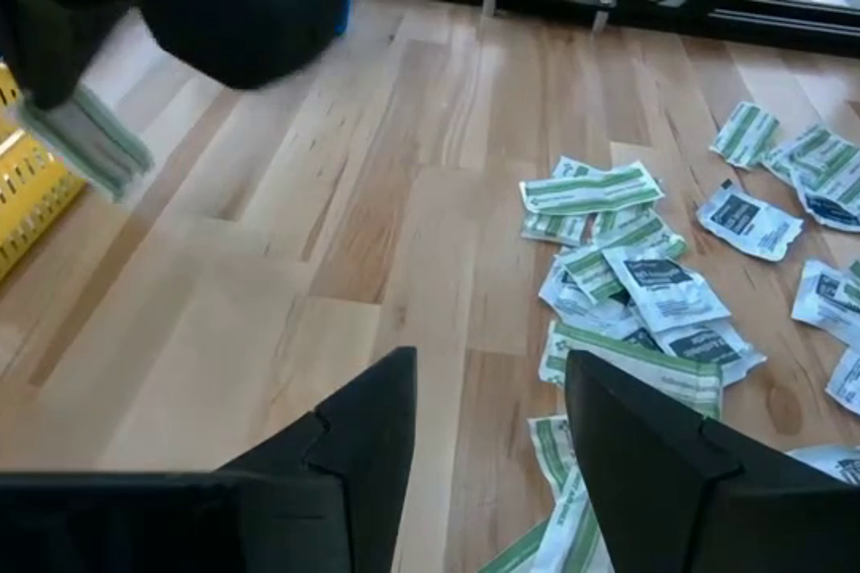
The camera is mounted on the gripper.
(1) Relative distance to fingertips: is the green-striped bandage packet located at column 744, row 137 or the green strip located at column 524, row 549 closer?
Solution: green strip
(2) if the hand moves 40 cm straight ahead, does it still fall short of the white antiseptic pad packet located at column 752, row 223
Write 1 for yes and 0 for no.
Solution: 0
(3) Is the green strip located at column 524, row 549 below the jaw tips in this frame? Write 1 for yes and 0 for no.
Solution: 1
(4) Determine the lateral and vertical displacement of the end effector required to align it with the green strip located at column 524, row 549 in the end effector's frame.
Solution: 1.7 cm to the right and 10.2 cm down
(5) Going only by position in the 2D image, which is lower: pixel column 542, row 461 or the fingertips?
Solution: pixel column 542, row 461
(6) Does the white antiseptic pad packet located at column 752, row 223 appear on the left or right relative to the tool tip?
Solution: right
